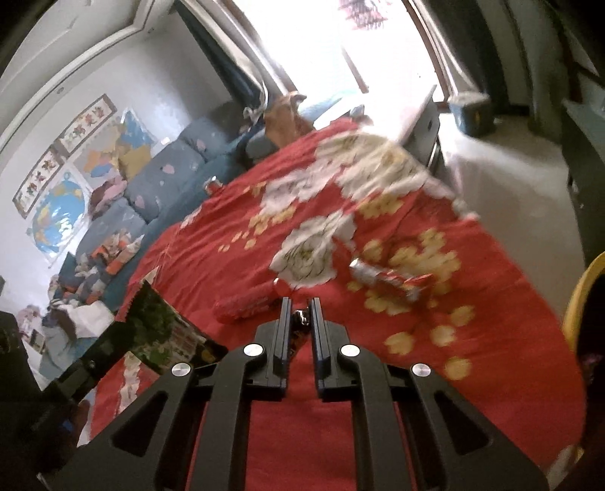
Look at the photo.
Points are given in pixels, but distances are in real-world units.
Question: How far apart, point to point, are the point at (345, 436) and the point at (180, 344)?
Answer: approx. 0.127 m

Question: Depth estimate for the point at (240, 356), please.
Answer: approx. 0.072 m

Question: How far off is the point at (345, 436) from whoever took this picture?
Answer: approx. 0.118 m

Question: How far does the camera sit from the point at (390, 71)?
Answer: approx. 1.540 m

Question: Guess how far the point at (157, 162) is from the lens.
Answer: approx. 2.071 m

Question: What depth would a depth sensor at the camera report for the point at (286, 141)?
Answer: approx. 0.868 m

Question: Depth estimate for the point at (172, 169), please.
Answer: approx. 2.117 m

